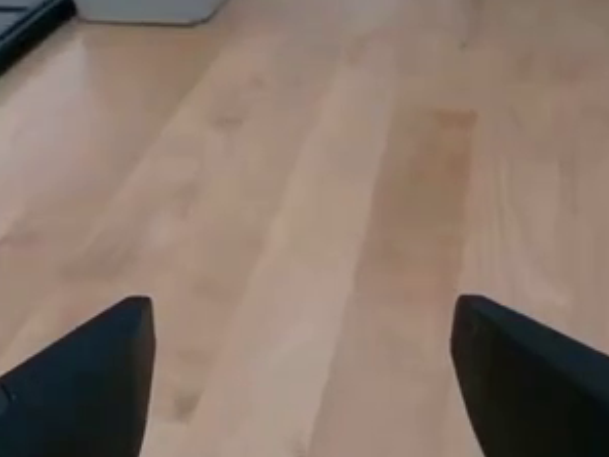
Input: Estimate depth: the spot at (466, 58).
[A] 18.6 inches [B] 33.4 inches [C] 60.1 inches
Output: [A]
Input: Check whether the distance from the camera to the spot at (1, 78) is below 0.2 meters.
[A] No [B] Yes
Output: [A]
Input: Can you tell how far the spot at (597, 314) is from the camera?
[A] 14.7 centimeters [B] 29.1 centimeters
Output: [B]
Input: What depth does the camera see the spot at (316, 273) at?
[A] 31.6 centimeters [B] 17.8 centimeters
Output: [A]
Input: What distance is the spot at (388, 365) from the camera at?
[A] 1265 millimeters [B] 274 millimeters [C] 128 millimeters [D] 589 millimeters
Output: [B]
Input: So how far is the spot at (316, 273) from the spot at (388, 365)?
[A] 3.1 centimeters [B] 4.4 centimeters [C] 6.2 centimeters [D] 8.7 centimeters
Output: [C]
